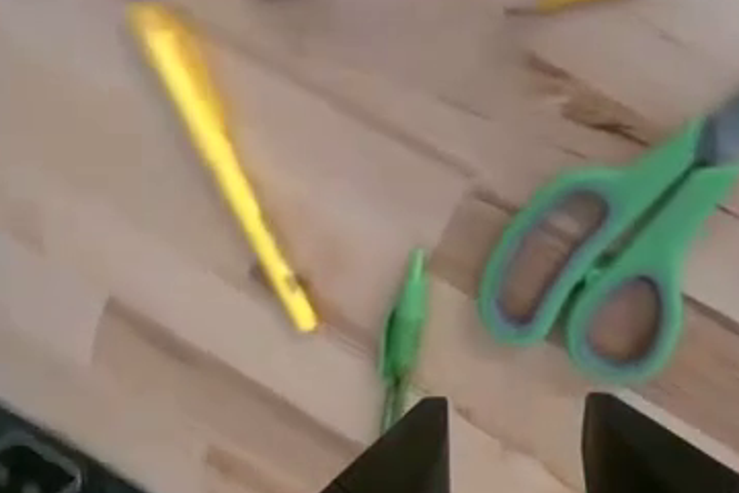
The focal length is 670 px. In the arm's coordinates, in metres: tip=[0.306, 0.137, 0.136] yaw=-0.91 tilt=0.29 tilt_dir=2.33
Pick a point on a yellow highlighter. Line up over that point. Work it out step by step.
Yellow highlighter: pixel (165, 38)
Where the gripper would land: (596, 221)
Offset right in the image ≈ -0.159 m
Offset up in the image ≈ 0.059 m
Image right, in the arm's axes = (cos(yaw), sin(yaw)) = (cos(-0.91), sin(-0.91)) = (0.614, -0.790)
Image up, in the arm's axes = (-sin(yaw), cos(yaw)) = (0.790, 0.614)
Move = offset right * image right + offset up * image up = -0.159 * (0.614, -0.790) + 0.059 * (0.790, 0.614) = (-0.051, 0.162) m
Target = tip + move = (0.306, 0.137) + (-0.051, 0.162) = (0.255, 0.299) m
Length of the move = sqrt((-0.051)^2 + 0.162^2) = 0.170 m
Already lined up (within 0.02 m)? 0.170 >= 0.02, so no
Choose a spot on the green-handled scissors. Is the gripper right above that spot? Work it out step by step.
Green-handled scissors: pixel (664, 194)
Where the gripper would land: (596, 221)
Offset right in the image ≈ 0.021 m
Offset up in the image ≈ 0.010 m
Image right, in the arm's axes = (cos(yaw), sin(yaw)) = (cos(-0.91), sin(-0.91)) = (0.614, -0.790)
Image up, in the arm's axes = (-sin(yaw), cos(yaw)) = (0.790, 0.614)
Move = offset right * image right + offset up * image up = 0.021 * (0.614, -0.790) + 0.010 * (0.790, 0.614) = (0.021, -0.010) m
Target = tip + move = (0.306, 0.137) + (0.021, -0.010) = (0.327, 0.127) m
Length of the move = sqrt(0.021^2 + (-0.010)^2) = 0.023 m
Lined up (within 0.02 m)? 0.023 >= 0.02, so no
